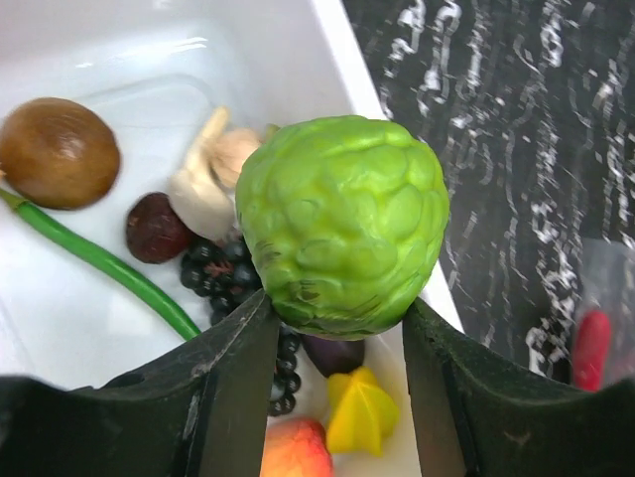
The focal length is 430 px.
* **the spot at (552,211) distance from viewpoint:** 44.1 cm
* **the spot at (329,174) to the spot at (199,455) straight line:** 7.0 cm
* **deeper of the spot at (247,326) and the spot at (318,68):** the spot at (318,68)
